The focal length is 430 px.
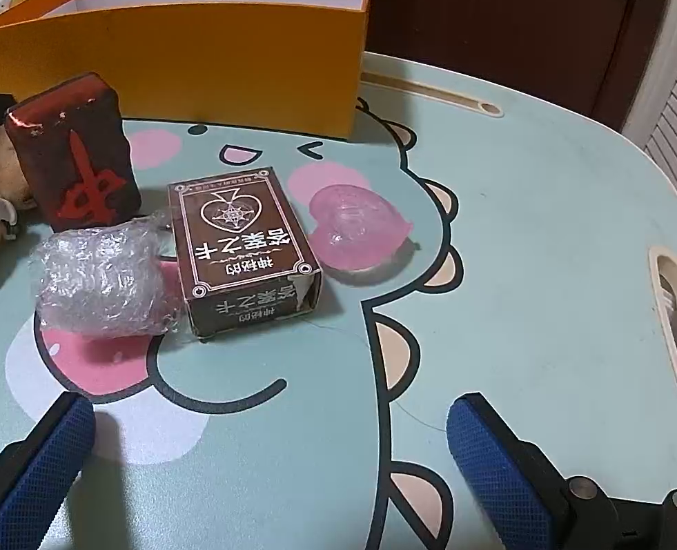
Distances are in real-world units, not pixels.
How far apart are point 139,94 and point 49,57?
0.060m

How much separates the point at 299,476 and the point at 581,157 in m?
0.247

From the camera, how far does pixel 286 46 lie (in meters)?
0.165

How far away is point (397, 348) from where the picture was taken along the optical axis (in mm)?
133

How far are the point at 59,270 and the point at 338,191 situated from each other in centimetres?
10.2

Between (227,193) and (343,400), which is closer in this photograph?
(343,400)

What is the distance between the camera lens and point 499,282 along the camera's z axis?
156 mm

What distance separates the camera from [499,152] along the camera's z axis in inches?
8.59

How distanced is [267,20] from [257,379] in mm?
143

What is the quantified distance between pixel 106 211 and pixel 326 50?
0.113m

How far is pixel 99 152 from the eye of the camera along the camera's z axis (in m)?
0.120

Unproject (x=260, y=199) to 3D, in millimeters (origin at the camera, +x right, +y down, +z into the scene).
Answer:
(-26, -25, 139)

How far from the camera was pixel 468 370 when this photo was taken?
130 millimetres

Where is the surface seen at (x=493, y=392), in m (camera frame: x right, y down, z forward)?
(0.050, 0.037, 0.126)

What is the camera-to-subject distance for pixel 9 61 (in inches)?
6.50

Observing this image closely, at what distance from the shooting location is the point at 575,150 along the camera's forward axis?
23.9 centimetres

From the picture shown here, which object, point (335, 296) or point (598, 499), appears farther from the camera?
point (335, 296)

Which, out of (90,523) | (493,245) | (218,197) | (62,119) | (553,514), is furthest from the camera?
(493,245)

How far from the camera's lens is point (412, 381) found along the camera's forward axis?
0.412ft

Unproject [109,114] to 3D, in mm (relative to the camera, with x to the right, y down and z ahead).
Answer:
(-72, -53, 116)

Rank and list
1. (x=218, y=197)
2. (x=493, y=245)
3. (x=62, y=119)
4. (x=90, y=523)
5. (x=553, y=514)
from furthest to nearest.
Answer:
(x=493, y=245) → (x=218, y=197) → (x=62, y=119) → (x=90, y=523) → (x=553, y=514)

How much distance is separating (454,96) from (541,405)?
20.5 cm

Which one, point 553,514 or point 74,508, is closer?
point 553,514
